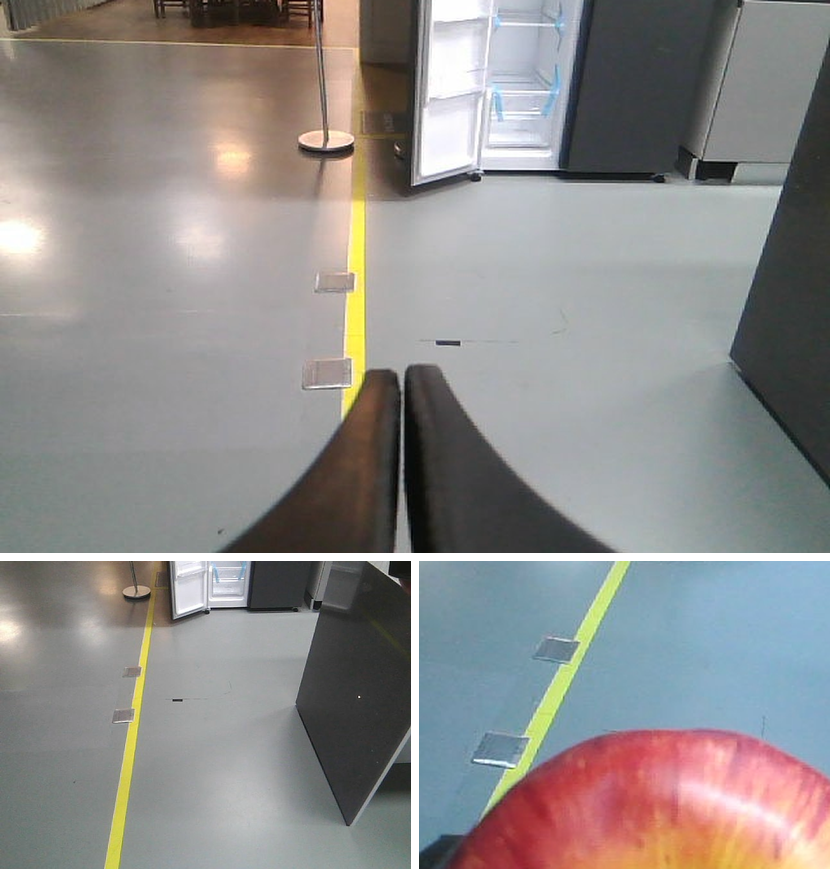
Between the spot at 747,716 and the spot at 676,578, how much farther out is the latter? 0.5m
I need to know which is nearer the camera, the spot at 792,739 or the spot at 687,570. The spot at 792,739
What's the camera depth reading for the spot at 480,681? 2.0m
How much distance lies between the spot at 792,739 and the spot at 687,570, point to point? 0.9m
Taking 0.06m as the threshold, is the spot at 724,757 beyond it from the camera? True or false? True
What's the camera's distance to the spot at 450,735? 1.8m
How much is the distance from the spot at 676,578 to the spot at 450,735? 1.0m
